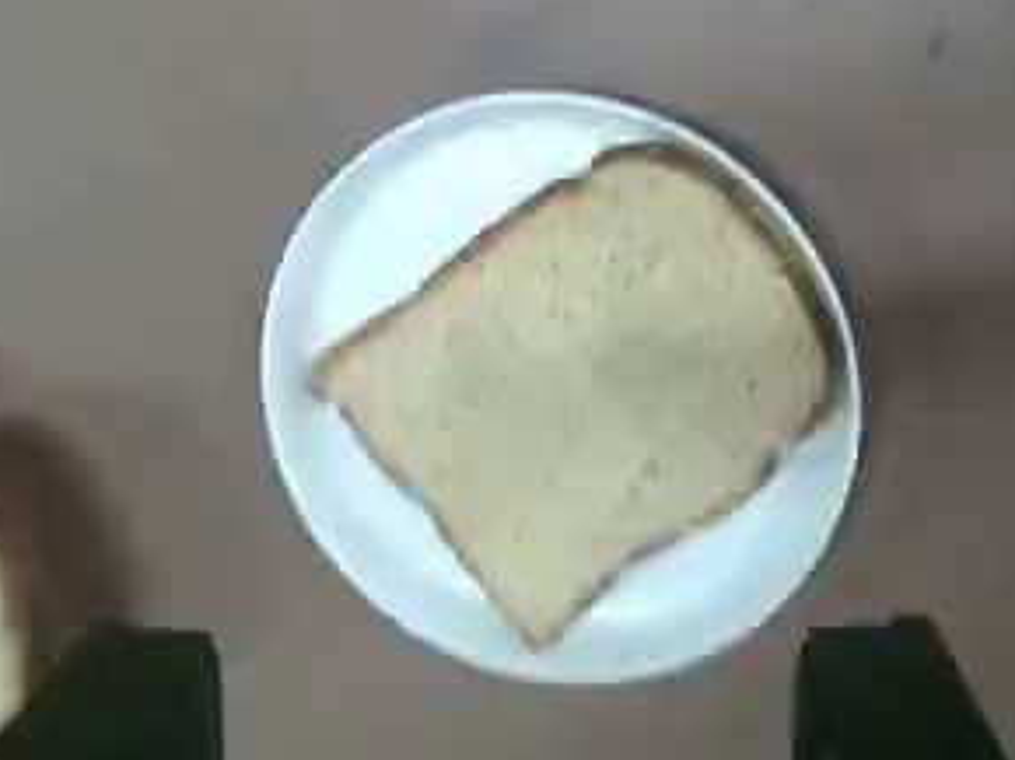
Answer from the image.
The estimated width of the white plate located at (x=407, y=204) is 7.2 inches.
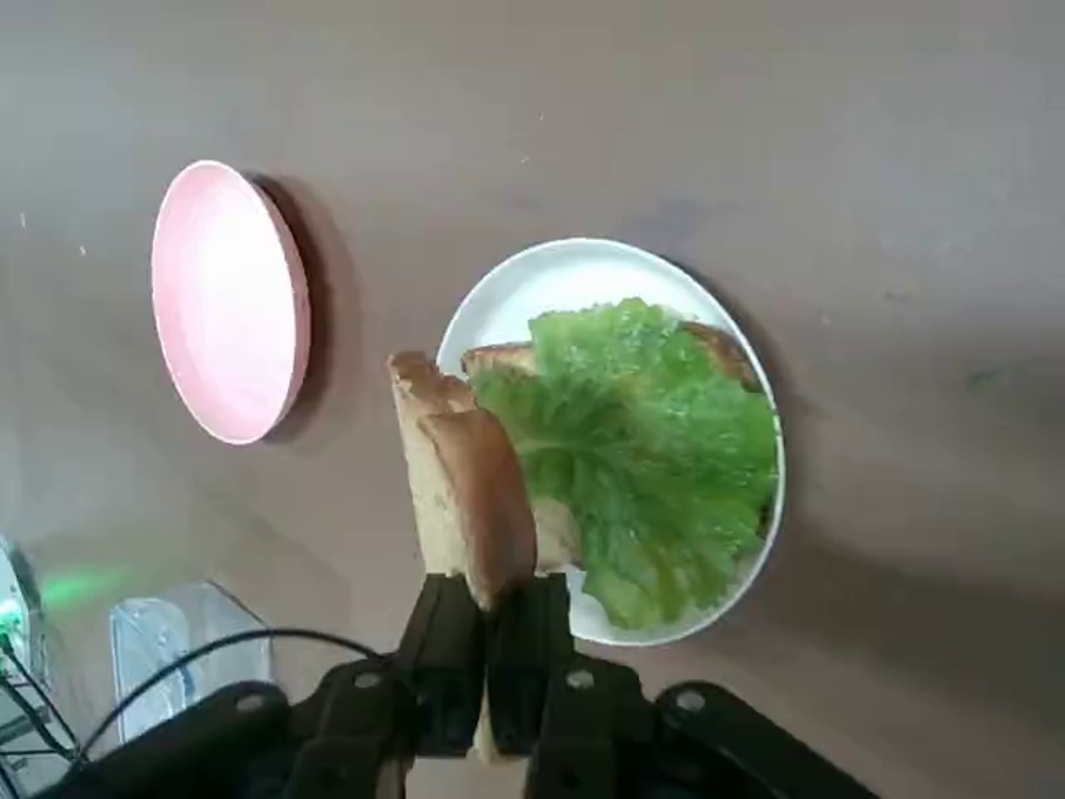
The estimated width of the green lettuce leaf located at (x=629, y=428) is 3.5 inches.
